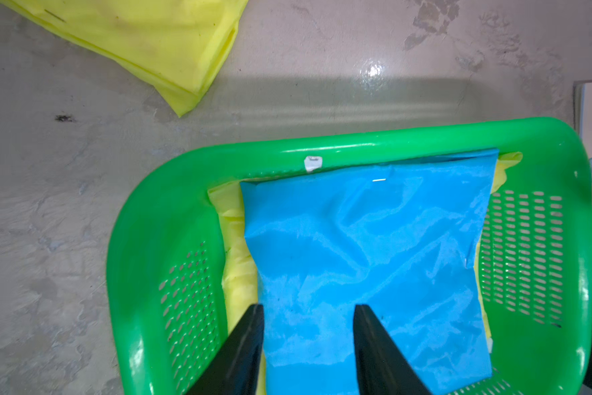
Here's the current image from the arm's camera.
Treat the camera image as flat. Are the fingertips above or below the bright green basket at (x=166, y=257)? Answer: The fingertips appear below the bright green basket at (x=166, y=257) in the camera image.
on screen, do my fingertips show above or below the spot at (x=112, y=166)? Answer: In the image, the fingertips are below the spot at (x=112, y=166).
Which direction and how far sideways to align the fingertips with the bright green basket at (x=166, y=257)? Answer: Estimate: 3.5 inches left.
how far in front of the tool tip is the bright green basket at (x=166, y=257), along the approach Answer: Something like 1.6 inches.
